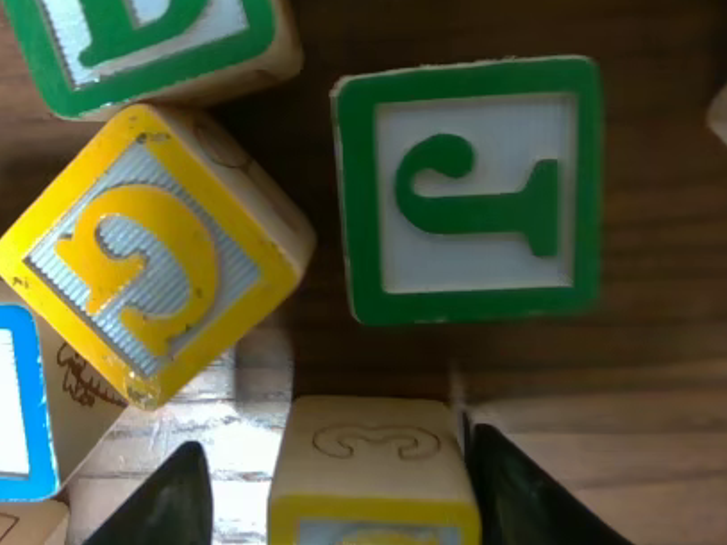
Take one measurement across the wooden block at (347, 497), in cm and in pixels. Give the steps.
Actual size: about 2.8 cm
Opposite edges: (270, 497), (474, 497)
Apparent size = 474 - 270 = 204 px
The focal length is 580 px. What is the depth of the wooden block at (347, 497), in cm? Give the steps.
Distance = focal length * actual size / apparent size = 580 * 2.8 / 204 = 8.0 cm
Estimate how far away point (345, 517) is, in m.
0.079
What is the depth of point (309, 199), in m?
0.101
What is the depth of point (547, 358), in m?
0.105
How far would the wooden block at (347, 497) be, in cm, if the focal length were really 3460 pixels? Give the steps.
Distance = focal length * actual size / apparent size = 3460 * 2.8 / 204 = 47.5 cm
